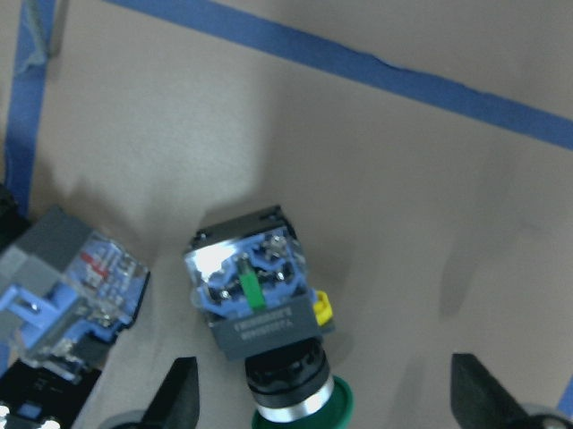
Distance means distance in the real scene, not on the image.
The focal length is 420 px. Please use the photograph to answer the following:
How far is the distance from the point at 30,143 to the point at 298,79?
98 millimetres

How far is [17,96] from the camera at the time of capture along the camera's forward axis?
0.144m

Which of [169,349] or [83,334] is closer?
[83,334]

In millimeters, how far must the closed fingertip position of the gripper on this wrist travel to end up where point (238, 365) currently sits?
38

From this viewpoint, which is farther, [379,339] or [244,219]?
[379,339]

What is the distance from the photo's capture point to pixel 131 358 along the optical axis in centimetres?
17.2

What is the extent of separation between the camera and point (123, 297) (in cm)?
13.7

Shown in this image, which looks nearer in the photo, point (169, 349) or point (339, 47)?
point (339, 47)

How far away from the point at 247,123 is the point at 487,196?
0.098m

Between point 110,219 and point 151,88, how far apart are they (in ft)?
0.168

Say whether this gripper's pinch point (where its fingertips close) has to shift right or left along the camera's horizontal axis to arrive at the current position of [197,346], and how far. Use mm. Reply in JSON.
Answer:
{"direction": "left", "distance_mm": 50}

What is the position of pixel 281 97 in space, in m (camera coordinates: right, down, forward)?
(-0.003, -0.043, 0.150)

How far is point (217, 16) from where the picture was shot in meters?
0.142

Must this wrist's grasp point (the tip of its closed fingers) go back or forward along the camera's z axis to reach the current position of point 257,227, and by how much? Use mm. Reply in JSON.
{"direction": "back", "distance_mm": 20}

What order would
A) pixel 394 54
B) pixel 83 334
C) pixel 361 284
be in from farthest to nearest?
pixel 361 284 > pixel 394 54 > pixel 83 334

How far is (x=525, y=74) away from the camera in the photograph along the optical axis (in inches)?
6.08

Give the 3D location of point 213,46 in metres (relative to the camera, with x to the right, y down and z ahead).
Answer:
(-0.026, -0.059, 0.144)

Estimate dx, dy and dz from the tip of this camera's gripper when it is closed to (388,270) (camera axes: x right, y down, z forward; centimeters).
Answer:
(2.8, -3.5, 0.9)

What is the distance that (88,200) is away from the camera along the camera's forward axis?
154 millimetres

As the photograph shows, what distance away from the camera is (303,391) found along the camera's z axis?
5.42 inches

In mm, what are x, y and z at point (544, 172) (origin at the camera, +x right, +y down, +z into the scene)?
(101, -18, 164)

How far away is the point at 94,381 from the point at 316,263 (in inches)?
3.67

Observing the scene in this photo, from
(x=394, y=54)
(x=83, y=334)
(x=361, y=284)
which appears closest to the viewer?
(x=83, y=334)

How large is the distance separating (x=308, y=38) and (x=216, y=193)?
0.213 feet

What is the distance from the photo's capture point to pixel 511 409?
0.361ft

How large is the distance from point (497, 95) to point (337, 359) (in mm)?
123

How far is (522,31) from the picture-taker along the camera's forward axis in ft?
0.493
